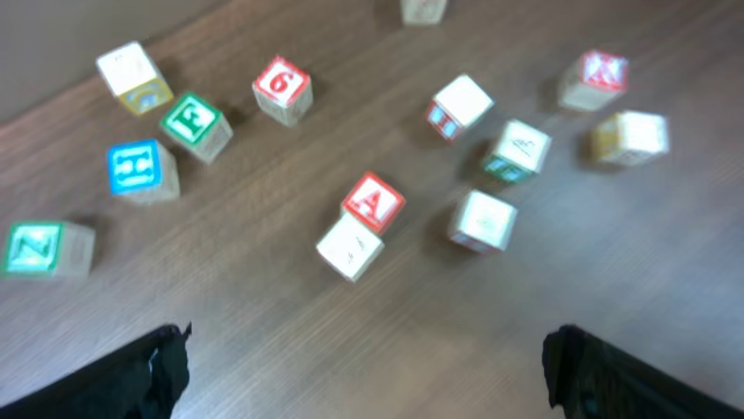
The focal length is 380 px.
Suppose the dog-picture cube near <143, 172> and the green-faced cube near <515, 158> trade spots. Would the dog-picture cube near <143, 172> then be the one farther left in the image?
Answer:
no
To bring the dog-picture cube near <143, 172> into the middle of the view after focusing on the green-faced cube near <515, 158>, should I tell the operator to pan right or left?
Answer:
left
